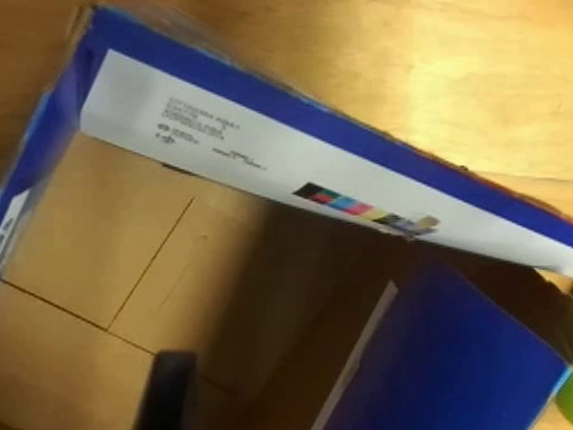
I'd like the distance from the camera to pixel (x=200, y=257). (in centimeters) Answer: 46
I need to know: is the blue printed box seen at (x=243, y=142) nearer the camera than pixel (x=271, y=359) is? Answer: yes
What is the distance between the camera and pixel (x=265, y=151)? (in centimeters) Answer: 24
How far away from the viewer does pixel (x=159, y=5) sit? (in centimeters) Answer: 42
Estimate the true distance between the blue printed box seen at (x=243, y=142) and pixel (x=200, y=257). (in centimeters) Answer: 23
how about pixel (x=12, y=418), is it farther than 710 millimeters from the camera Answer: no
